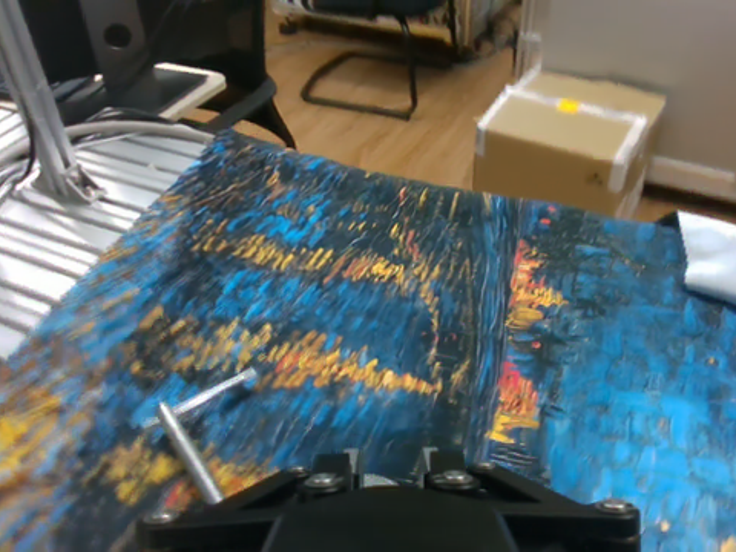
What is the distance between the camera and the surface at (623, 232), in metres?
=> 0.749 m
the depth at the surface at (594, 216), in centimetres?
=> 77.0 cm
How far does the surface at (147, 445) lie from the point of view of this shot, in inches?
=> 23.0 in
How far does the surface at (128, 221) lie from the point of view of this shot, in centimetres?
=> 82.2 cm
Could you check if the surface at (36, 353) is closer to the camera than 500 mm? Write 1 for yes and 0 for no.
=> 0
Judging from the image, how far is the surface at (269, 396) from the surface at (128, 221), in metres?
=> 0.330 m
